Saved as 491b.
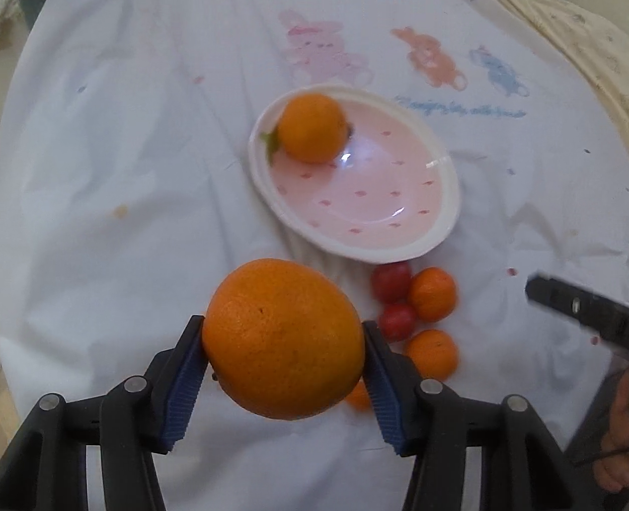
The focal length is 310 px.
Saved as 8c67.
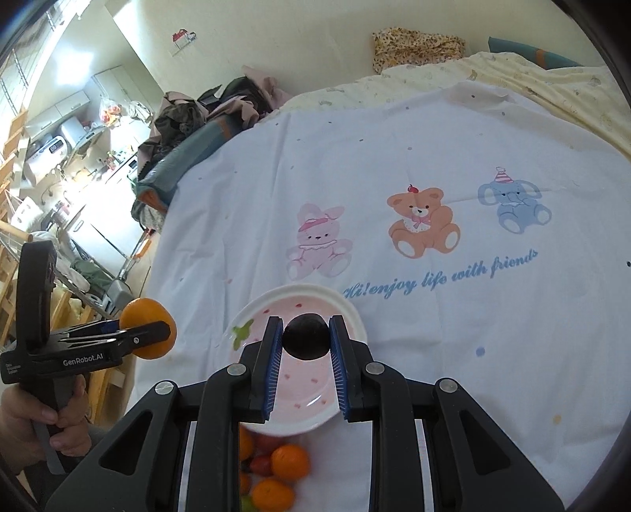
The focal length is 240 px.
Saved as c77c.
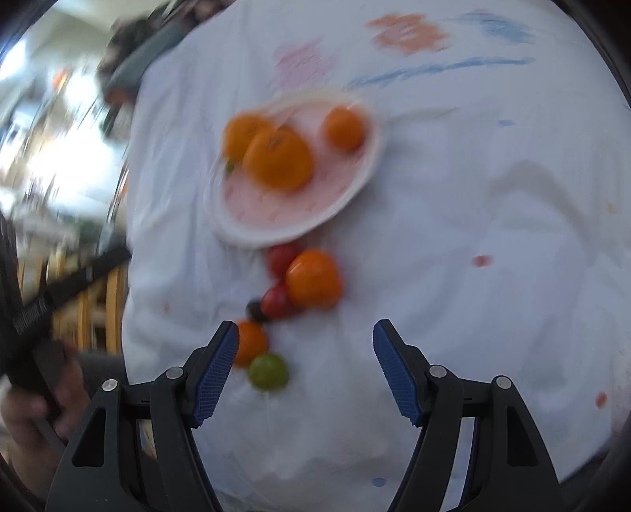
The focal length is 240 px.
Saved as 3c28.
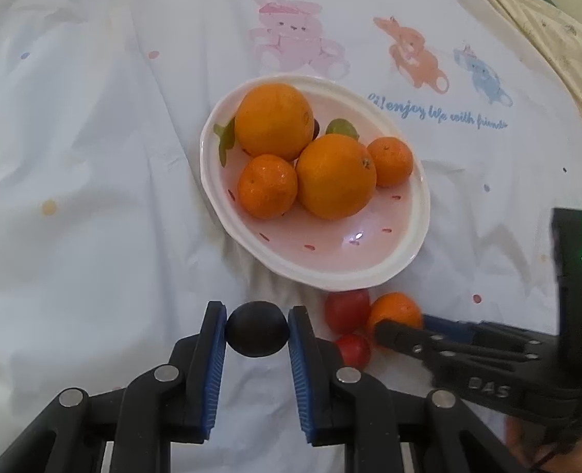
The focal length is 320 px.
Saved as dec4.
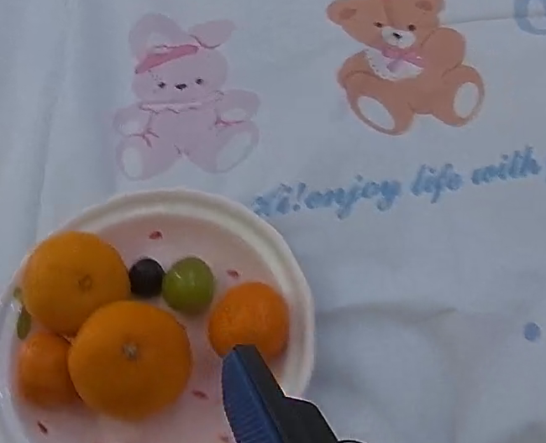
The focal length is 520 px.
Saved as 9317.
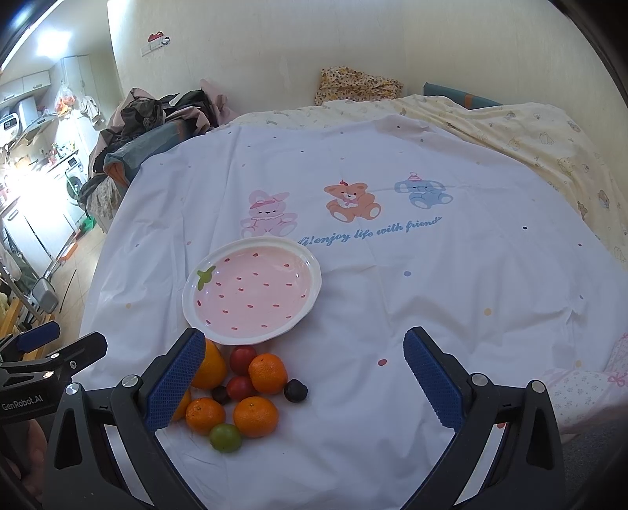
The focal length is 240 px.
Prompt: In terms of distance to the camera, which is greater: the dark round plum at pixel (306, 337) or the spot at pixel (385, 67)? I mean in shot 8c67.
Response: the spot at pixel (385, 67)

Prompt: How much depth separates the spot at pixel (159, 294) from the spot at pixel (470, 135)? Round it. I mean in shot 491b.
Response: 14 cm

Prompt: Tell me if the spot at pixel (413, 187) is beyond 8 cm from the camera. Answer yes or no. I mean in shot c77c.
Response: yes

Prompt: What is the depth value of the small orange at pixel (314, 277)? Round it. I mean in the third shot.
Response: 16 cm

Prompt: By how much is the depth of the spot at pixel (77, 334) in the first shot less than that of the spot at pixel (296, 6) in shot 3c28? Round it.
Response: 16 cm

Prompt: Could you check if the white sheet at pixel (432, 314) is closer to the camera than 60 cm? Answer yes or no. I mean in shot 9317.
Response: yes

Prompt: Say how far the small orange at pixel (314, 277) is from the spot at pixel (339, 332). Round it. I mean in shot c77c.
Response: 5 cm

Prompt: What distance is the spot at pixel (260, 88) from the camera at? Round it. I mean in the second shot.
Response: 102 cm

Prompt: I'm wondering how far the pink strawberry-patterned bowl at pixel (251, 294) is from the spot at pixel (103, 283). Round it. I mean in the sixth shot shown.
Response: 31 cm

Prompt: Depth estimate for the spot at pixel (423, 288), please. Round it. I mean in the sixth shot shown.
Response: 29 cm

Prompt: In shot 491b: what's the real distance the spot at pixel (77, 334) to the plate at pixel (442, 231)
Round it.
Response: 29 cm

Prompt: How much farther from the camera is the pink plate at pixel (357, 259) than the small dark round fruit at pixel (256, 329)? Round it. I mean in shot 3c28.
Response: 13 cm

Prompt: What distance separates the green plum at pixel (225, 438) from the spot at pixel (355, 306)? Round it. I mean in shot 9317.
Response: 21 cm

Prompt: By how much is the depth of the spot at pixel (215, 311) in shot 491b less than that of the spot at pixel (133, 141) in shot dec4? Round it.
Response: 26 cm

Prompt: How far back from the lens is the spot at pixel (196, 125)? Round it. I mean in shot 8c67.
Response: 70 cm

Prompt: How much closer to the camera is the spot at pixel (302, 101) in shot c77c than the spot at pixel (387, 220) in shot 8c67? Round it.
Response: 11 cm

